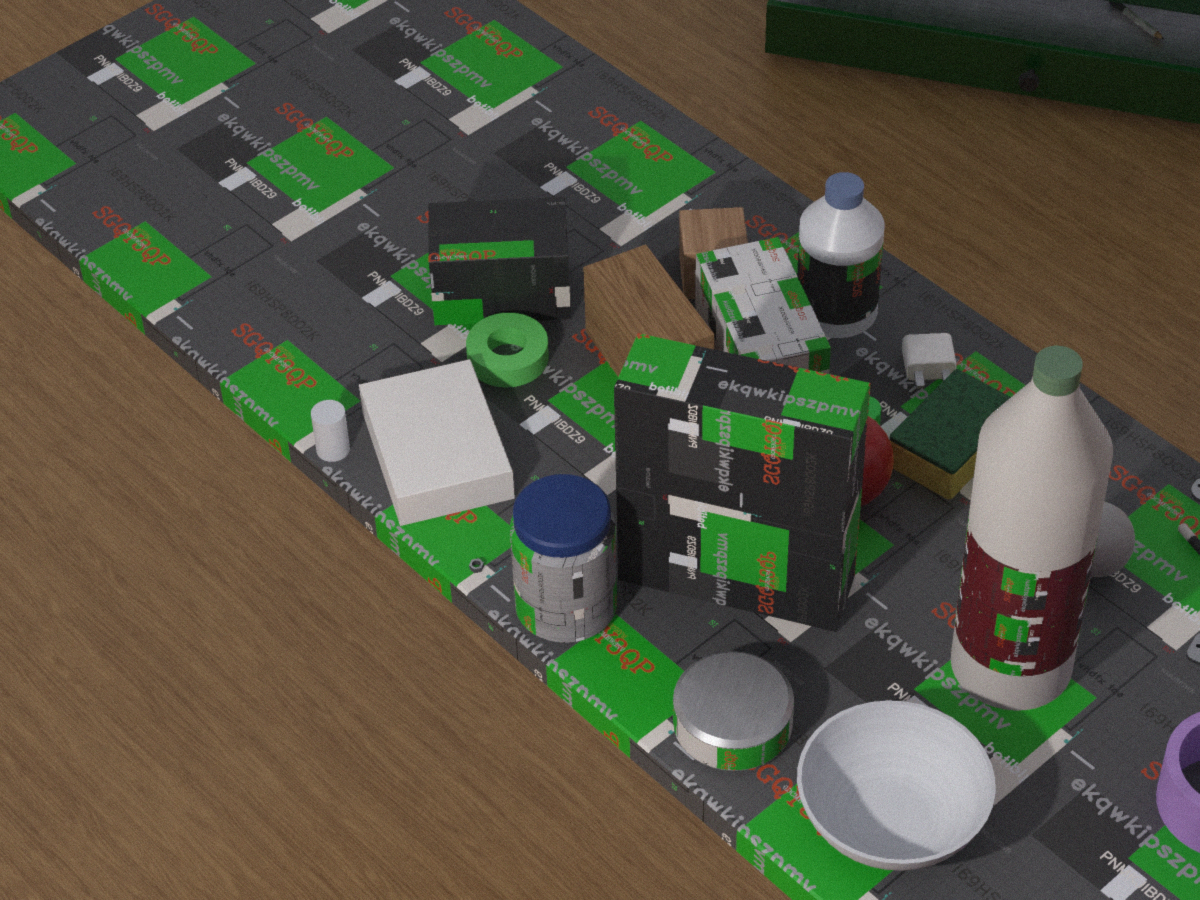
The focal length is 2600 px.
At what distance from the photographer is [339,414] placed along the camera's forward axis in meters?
2.006

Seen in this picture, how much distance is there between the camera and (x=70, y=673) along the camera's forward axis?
9.514ft

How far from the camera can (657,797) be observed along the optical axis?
9.093ft

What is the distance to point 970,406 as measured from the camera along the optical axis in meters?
2.008

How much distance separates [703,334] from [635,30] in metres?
1.710

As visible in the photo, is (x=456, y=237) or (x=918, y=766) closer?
(x=918, y=766)

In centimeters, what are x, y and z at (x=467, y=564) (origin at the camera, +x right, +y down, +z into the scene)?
(-10.0, 8.6, 195.7)

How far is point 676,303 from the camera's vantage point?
6.688ft

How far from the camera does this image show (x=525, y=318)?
6.912ft

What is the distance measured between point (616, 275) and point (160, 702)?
103.8 cm

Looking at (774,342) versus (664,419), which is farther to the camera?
(774,342)

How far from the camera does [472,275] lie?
2.090 meters

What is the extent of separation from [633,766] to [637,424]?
3.456 ft

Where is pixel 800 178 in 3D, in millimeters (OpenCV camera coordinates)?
(265, -359, 3433)

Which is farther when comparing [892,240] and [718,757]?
[892,240]

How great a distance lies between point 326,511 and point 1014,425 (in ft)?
4.908

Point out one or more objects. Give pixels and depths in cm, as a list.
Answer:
- box [759, 306]: 202.9 cm

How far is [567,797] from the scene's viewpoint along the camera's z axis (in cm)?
277.4
